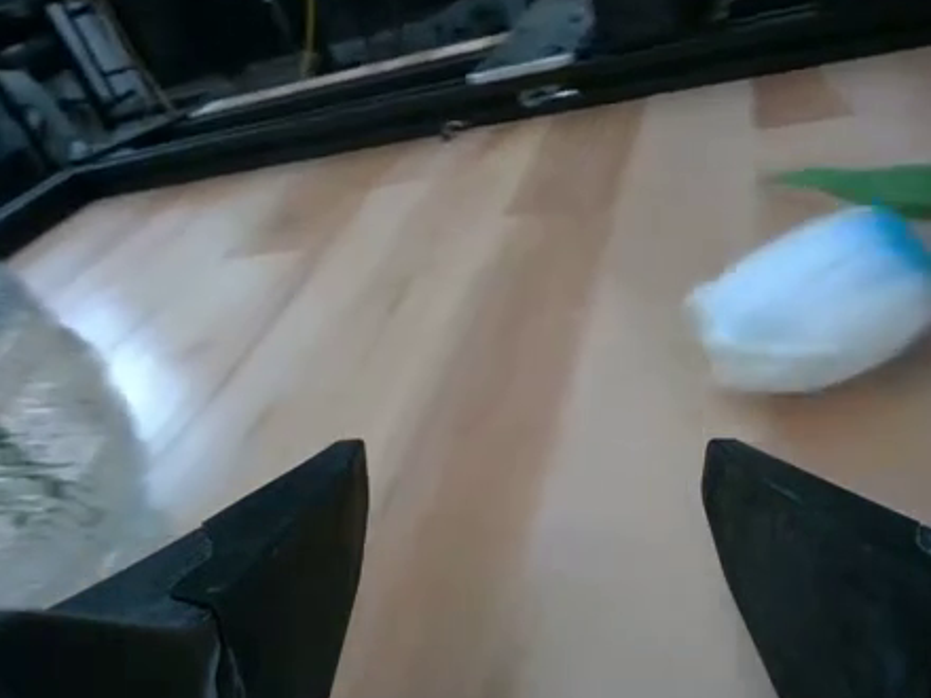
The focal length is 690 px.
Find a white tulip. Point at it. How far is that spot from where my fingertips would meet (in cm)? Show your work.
Where the fingertips would meet: pixel (536, 475), depth ≈ 11.0 cm
White tulip: pixel (815, 309), depth ≈ 13.3 cm
Forward = object depth - fingertip depth = 13.3 - 11.0 = 2.3 cm
Right of the fingertips ≈ 5.7 cm
Down from the fingertips ≈ -2.8 cm
Distance = sqrt(forward^2 + right^2 + down^2) = sqrt(2.3^2 + 5.7^2 + (-2.8)^2) = 6.8 cm
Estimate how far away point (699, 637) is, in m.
0.109
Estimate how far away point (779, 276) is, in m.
0.138
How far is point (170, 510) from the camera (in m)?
0.173
